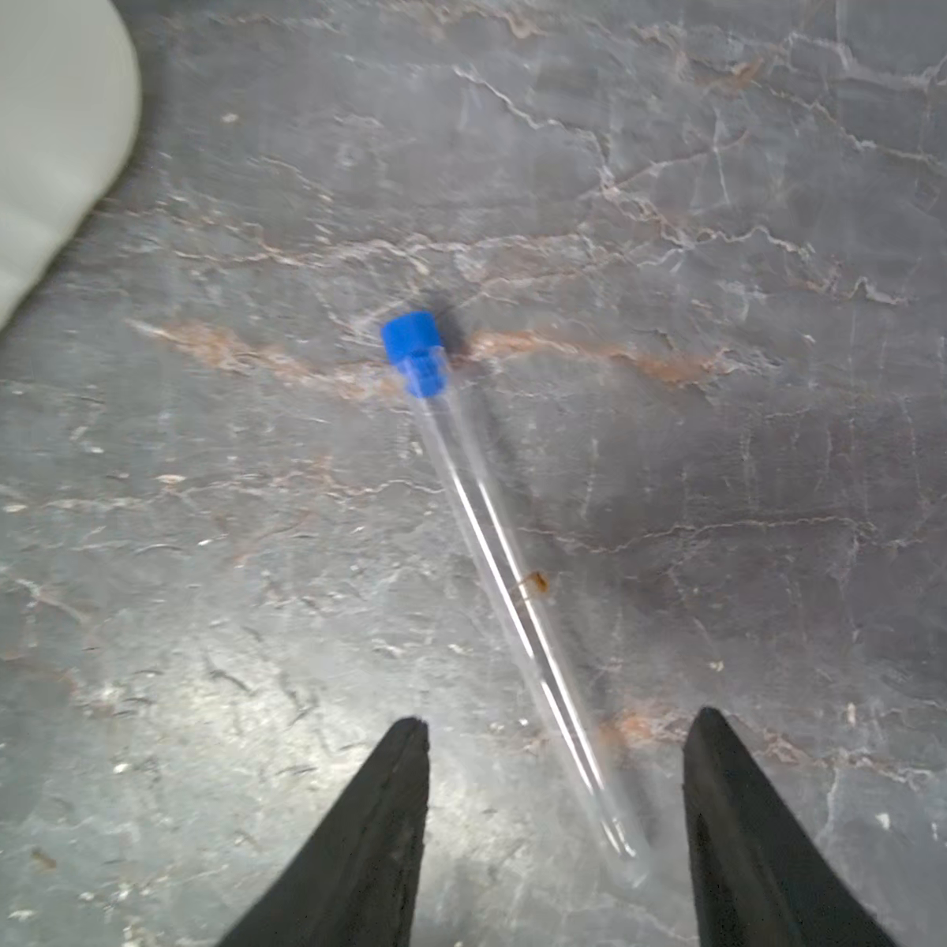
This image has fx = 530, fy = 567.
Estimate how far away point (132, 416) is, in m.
0.159
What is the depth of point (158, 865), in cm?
15.5
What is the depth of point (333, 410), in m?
0.159
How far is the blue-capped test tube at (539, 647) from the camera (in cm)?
14.6
